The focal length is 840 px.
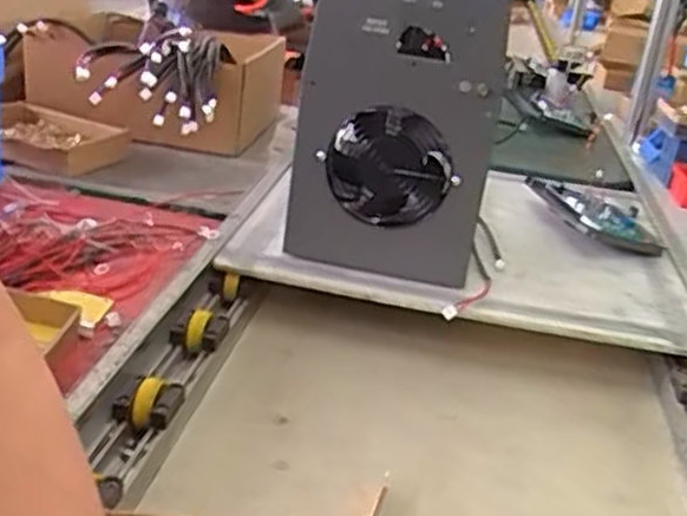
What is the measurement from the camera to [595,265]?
121.2 cm

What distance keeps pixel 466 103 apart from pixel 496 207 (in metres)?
0.45

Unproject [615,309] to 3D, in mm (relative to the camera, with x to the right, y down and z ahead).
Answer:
(343, 65, 1053)

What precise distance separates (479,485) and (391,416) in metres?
0.13

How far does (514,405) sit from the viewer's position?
0.97 meters

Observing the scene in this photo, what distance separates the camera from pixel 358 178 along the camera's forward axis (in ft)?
3.35

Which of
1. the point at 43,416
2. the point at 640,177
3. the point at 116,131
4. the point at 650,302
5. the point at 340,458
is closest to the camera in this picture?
the point at 43,416

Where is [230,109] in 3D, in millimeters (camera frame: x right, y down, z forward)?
(-185, -244, 1364)

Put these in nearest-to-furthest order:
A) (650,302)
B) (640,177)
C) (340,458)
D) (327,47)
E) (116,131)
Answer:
(340,458), (327,47), (650,302), (116,131), (640,177)

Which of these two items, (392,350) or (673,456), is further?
(392,350)

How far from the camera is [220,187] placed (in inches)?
51.15

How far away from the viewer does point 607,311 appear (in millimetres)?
1046

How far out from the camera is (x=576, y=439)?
924 millimetres

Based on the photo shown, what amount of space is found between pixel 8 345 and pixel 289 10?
2.01 m

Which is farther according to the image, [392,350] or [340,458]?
[392,350]

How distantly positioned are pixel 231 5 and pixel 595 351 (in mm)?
1382

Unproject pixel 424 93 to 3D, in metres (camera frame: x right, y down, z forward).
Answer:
(0.092, -0.187, 0.943)

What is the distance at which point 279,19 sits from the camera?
7.251 ft

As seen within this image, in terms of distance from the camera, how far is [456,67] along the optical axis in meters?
0.93

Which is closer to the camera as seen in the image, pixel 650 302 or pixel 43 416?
pixel 43 416

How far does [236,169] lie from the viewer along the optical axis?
1.37 meters

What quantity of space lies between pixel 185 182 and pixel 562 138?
0.87 meters

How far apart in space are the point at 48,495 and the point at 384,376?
2.469ft
